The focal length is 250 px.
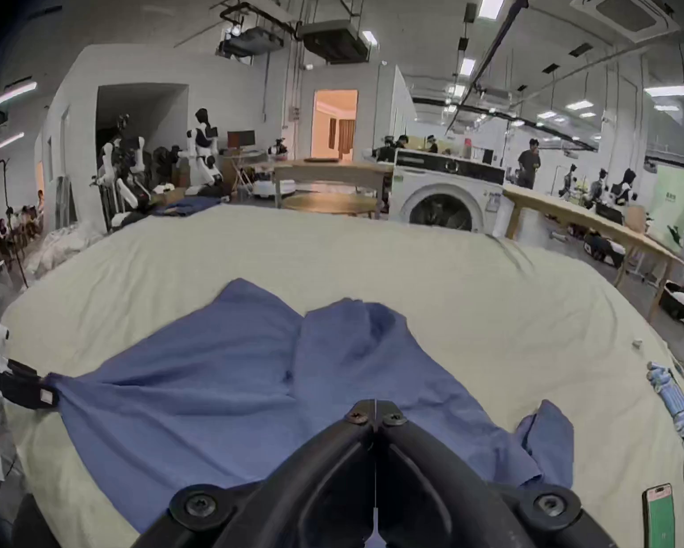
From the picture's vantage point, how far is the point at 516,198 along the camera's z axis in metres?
1.056

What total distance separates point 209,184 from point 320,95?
13.446 feet

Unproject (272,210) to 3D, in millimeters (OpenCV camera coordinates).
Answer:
(-298, -267, 1029)

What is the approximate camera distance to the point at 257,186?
12.358 feet

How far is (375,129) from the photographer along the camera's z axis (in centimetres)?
544.9

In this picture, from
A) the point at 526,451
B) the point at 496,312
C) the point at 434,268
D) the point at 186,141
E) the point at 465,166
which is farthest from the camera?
the point at 186,141

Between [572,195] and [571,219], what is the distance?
5.537m

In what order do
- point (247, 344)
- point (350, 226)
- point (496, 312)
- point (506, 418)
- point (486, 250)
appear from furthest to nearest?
point (350, 226), point (486, 250), point (496, 312), point (247, 344), point (506, 418)

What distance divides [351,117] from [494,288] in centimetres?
658.0

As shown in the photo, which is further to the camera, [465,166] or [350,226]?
[465,166]

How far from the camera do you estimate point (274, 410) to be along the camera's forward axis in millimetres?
235

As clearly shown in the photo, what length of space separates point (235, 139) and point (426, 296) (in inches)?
222.78

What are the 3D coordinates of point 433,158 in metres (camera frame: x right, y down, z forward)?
(0.445, -0.590, 1.137)

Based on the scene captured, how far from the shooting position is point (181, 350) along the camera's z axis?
0.966 feet

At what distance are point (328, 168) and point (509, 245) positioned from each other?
106.8 cm

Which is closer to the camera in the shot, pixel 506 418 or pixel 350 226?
pixel 506 418

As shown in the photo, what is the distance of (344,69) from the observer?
491.6 cm

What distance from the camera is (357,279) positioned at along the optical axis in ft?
1.667

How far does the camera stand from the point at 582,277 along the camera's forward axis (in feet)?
1.854

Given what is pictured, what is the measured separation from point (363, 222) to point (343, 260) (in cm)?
36.2

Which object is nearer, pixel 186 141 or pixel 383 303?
pixel 383 303

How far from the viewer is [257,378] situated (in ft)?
0.880

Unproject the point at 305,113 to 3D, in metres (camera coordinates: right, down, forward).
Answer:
(-1.035, -4.081, 5.635)
